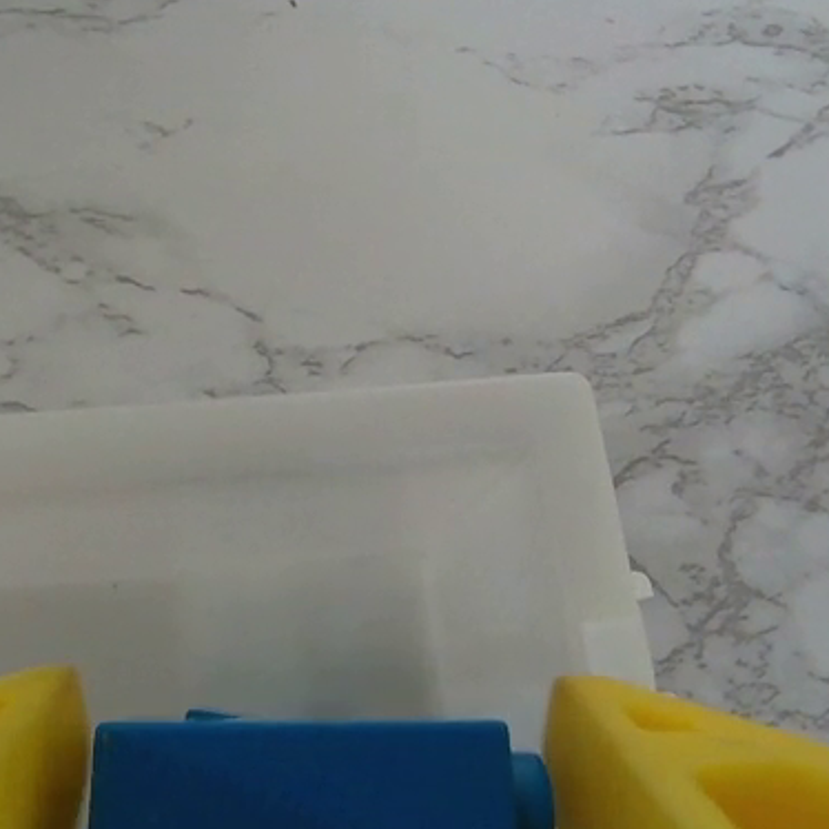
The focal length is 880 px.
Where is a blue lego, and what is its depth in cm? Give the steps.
Location: (302, 814)
Opposite edges: (89, 807), (550, 807)
Size in pixels = 550 − 89 = 461 px
Real size ≈ 4.2 cm
Distance from the camera = focal length × real size / size in pixels = 880 × 4.2 / 461 = 8.0 cm
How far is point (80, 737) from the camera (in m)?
0.092
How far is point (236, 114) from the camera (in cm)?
22.0
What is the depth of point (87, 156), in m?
0.214
